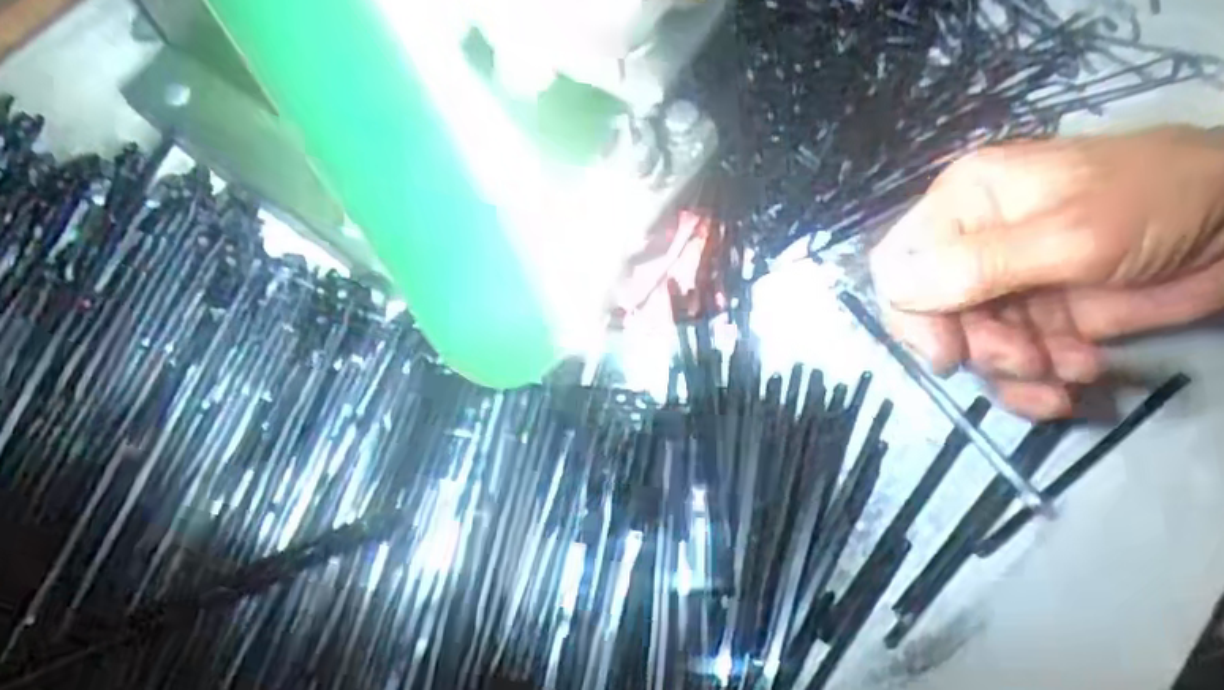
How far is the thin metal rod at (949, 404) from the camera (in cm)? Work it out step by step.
Endpoints: (840, 287), (1046, 514)
Actual span ~ 10.6 cm
Span in pixels = sqrt((1046 - 840)**2 + (514 - 287)**2) = 307 px
Focal length ~ 970 px
Distance = focal length * actual span / span in pixels = 970 * 10.6 / 307 = 33.5 cm
